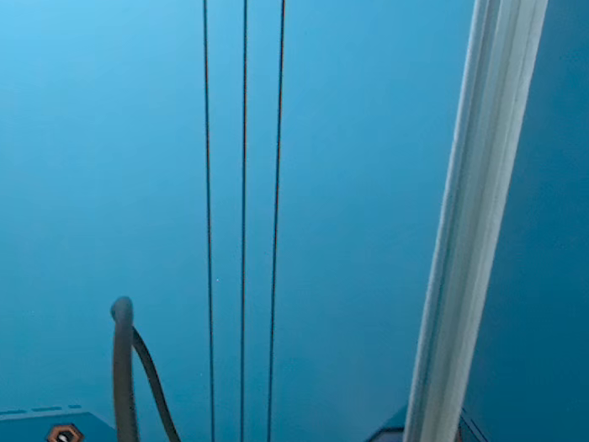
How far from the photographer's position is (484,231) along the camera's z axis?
63.9cm

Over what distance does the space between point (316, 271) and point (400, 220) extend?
0.343ft

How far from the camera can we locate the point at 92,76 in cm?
51.1

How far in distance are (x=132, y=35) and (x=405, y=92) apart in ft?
0.90

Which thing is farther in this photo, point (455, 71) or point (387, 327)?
point (387, 327)

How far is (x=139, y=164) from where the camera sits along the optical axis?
1.833ft

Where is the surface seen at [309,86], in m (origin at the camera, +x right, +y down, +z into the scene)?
(0.008, -0.123, 0.578)

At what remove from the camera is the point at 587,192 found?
52.0 cm

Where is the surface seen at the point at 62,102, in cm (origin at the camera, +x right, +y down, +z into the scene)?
(-22.4, -10.7, 51.2)

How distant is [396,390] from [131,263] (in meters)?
0.38

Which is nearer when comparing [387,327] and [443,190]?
[443,190]

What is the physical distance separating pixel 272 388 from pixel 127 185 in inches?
12.34

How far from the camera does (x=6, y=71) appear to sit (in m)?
0.48

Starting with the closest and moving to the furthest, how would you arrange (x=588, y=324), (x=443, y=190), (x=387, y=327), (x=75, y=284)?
(x=588, y=324) → (x=75, y=284) → (x=443, y=190) → (x=387, y=327)

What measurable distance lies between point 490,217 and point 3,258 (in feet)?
1.66

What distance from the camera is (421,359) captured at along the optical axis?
0.75 m

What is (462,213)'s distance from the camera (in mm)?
646

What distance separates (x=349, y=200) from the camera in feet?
2.11

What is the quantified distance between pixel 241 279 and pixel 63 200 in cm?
21.6

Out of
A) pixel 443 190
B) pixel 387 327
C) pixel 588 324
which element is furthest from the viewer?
pixel 387 327

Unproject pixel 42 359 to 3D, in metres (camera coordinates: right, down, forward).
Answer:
(-0.297, 0.152, 0.616)

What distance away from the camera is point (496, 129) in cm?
60.2
